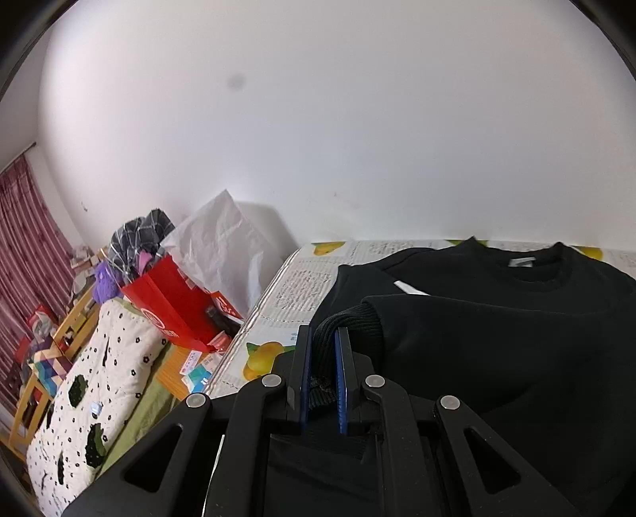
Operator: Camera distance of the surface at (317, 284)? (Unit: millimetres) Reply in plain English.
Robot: The depth is 361 millimetres.
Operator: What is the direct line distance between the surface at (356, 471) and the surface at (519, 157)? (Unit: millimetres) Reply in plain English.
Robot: It's about 407 millimetres.
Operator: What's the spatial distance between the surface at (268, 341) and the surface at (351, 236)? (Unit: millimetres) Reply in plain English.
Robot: Estimated: 233 millimetres.
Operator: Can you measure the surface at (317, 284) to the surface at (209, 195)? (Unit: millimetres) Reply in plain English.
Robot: Estimated: 356 millimetres.
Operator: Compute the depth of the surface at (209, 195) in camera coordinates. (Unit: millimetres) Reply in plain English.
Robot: The depth is 509 millimetres.
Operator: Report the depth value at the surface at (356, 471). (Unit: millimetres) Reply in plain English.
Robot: Close to 157 millimetres.
